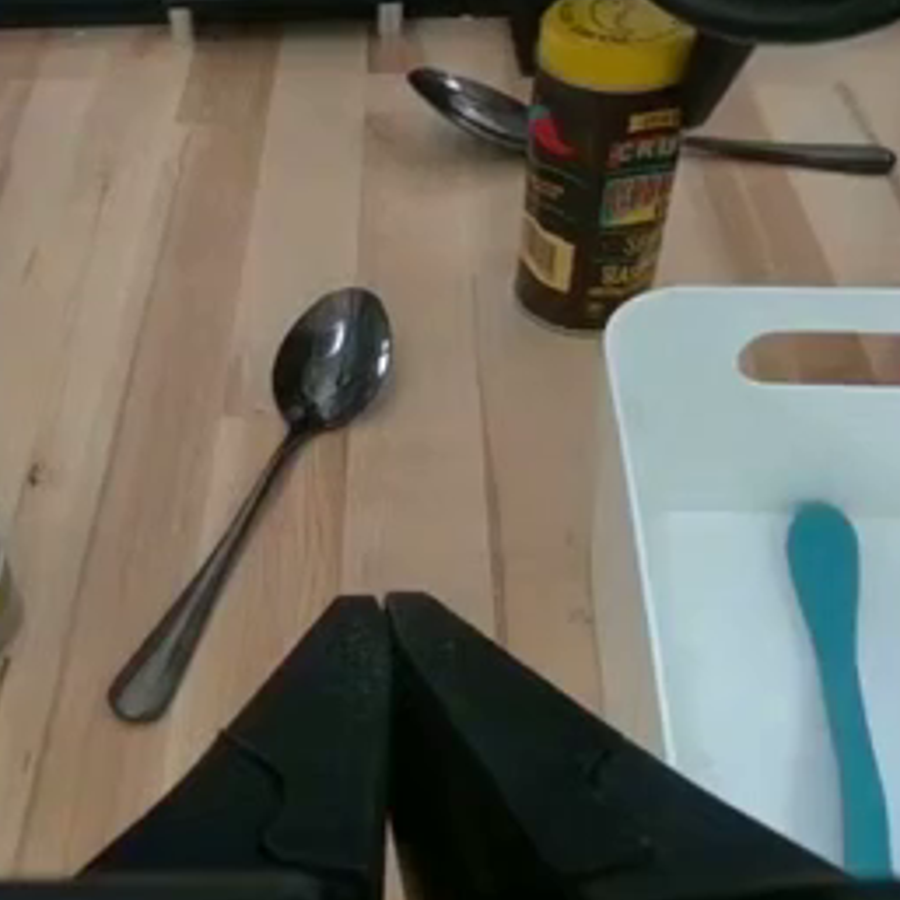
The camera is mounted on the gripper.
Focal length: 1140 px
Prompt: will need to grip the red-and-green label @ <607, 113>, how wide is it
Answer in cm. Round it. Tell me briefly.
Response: In reality, the red-and-green label @ <607, 113> is 4 centimeters wide.

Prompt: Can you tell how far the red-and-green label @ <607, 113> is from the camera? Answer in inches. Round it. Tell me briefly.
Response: The distance from the camera to the red-and-green label @ <607, 113> is 14 inches.

